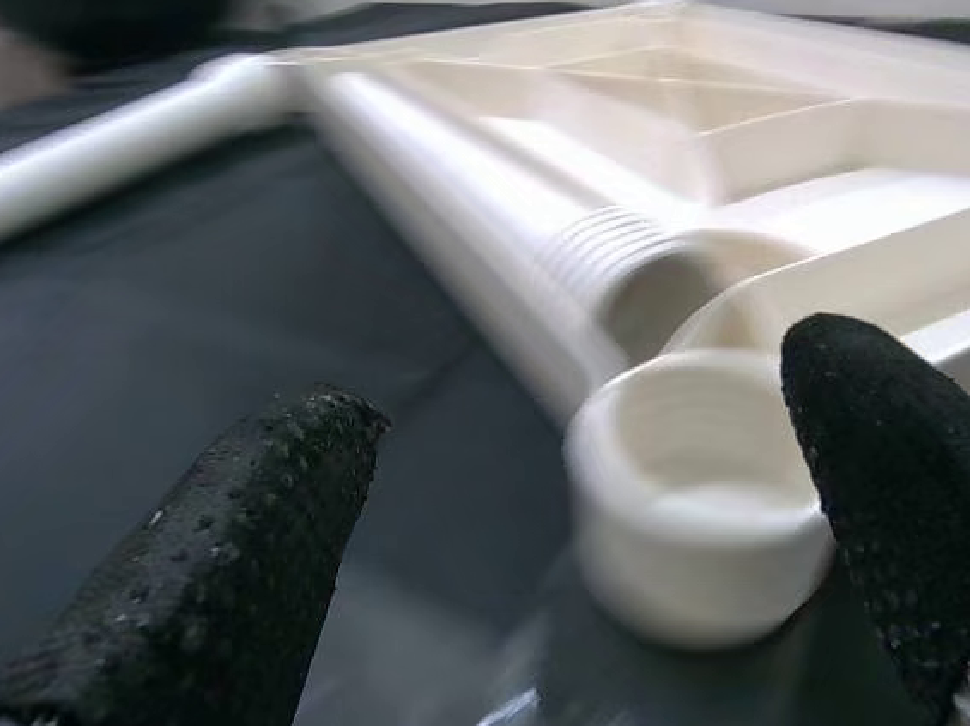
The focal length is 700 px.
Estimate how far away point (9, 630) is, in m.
0.185
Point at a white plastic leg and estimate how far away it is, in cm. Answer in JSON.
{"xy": [234, 95], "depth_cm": 45.4}
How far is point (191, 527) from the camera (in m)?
0.064
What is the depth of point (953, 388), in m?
0.076
